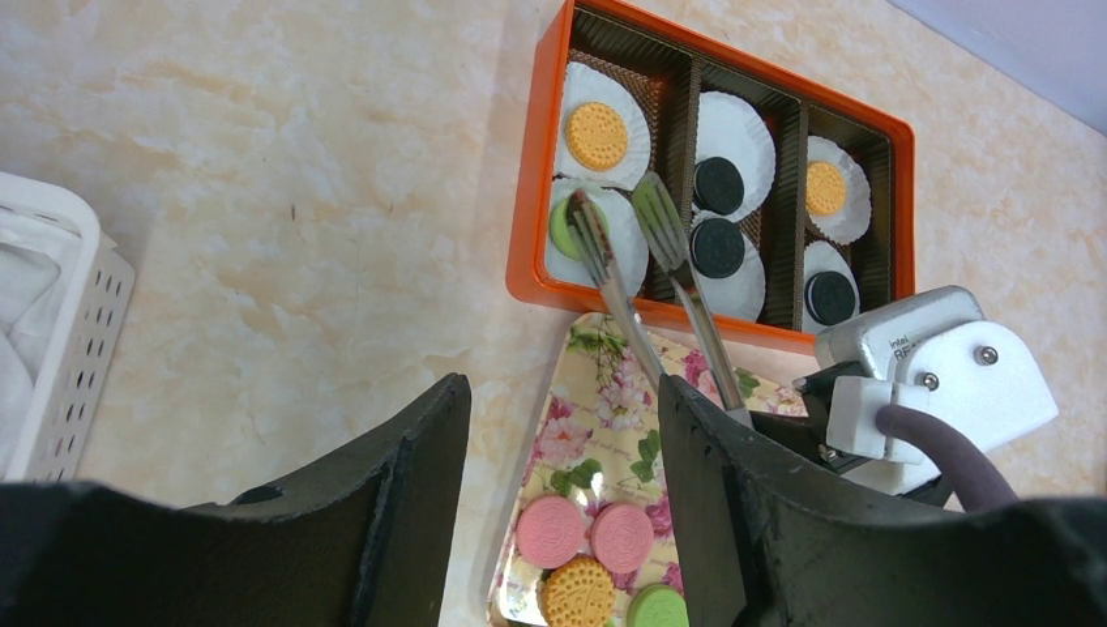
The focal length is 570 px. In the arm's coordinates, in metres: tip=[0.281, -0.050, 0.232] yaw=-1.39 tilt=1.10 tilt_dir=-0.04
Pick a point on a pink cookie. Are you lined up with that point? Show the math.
Pink cookie: at (551, 523)
Where the gripper would land, going straight down: (422, 404)
Error right in the picture: about 0.083 m
Error up in the picture: about -0.073 m
Picture right, in the arm's axes = (cos(yaw), sin(yaw)) = (cos(-1.39), sin(-1.39)) = (0.180, -0.984)
Picture up, in the arm's axes = (-sin(yaw), cos(yaw)) = (0.984, 0.180)
Move = error right * picture right + error up * picture up = 0.083 * (0.180, -0.984) + (-0.073) * (0.984, 0.180) = (-0.057, -0.095) m
Target = tip + move = (0.281, -0.050) + (-0.057, -0.095) = (0.224, -0.145) m
Distance to move = sqrt((-0.057)^2 + (-0.095)^2) = 0.111 m
Lined up (within 0.02 m)? 0.111 >= 0.02, so no
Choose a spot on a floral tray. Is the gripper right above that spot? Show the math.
Floral tray: at (593, 464)
Where the gripper would land, going straight down: (422, 404)
Error right in the picture: about 0.115 m
Error up in the picture: about -0.038 m
Picture right, in the arm's axes = (cos(yaw), sin(yaw)) = (cos(-1.39), sin(-1.39)) = (0.180, -0.984)
Picture up, in the arm's axes = (-sin(yaw), cos(yaw)) = (0.984, 0.180)
Move = error right * picture right + error up * picture up = 0.115 * (0.180, -0.984) + (-0.038) * (0.984, 0.180) = (-0.017, -0.120) m
Target = tip + move = (0.281, -0.050) + (-0.017, -0.120) = (0.264, -0.170) m
Distance to move = sqrt((-0.017)^2 + (-0.120)^2) = 0.121 m
Lined up (within 0.02 m)? 0.121 >= 0.02, so no
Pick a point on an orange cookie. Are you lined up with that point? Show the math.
Orange cookie: at (578, 594)
Where the gripper would land, going straight down: (422, 404)
Error right in the picture: about 0.100 m
Error up in the picture: about -0.118 m
Picture right, in the arm's axes = (cos(yaw), sin(yaw)) = (cos(-1.39), sin(-1.39)) = (0.180, -0.984)
Picture up, in the arm's axes = (-sin(yaw), cos(yaw)) = (0.984, 0.180)
Move = error right * picture right + error up * picture up = 0.100 * (0.180, -0.984) + (-0.118) * (0.984, 0.180) = (-0.098, -0.120) m
Target = tip + move = (0.281, -0.050) + (-0.098, -0.120) = (0.183, -0.170) m
Distance to move = sqrt((-0.098)^2 + (-0.120)^2) = 0.155 m
Lined up (within 0.02 m)? 0.155 >= 0.02, so no
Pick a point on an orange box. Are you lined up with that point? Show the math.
Orange box: at (662, 59)
Where the gripper would land, going straight down: (422, 404)
Error right in the picture: about 0.157 m
Error up in the picture: about 0.253 m
Picture right, in the arm's axes = (cos(yaw), sin(yaw)) = (cos(-1.39), sin(-1.39)) = (0.180, -0.984)
Picture up, in the arm's axes = (-sin(yaw), cos(yaw)) = (0.984, 0.180)
Move = error right * picture right + error up * picture up = 0.157 * (0.180, -0.984) + 0.253 * (0.984, 0.180) = (0.277, -0.109) m
Target = tip + move = (0.281, -0.050) + (0.277, -0.109) = (0.558, -0.159) m
Distance to move = sqrt(0.277^2 + (-0.109)^2) = 0.298 m
Lined up (within 0.02 m)? 0.298 >= 0.02, so no
